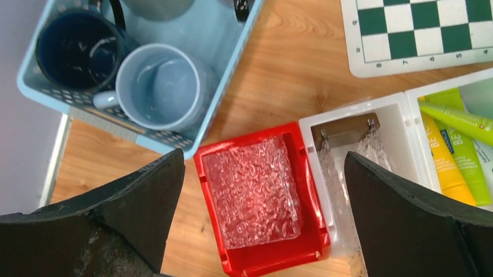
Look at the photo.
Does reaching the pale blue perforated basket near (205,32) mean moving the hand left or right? left
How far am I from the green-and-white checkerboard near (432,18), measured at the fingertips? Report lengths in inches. 14.4
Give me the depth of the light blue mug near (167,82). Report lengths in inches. 14.6
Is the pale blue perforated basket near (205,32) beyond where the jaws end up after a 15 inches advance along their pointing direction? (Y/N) N.
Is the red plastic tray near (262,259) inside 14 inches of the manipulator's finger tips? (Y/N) Y.
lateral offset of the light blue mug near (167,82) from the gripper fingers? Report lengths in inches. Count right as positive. -5.2
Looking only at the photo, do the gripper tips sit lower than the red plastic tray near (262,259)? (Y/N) N.
